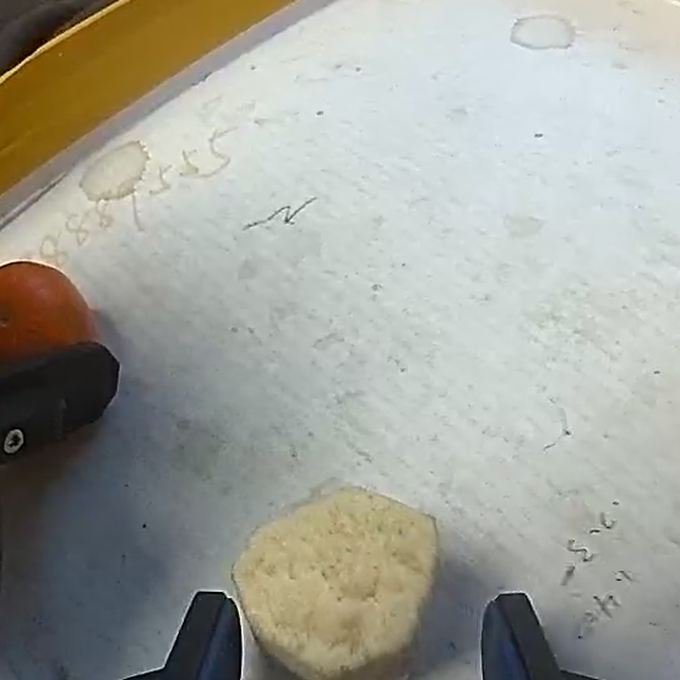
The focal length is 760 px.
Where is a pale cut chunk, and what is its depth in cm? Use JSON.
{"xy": [333, 582], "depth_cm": 11.0}
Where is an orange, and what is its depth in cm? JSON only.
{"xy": [21, 311], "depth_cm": 15.1}
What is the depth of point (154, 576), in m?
0.147
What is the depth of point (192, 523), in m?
0.152
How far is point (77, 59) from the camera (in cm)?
18.9
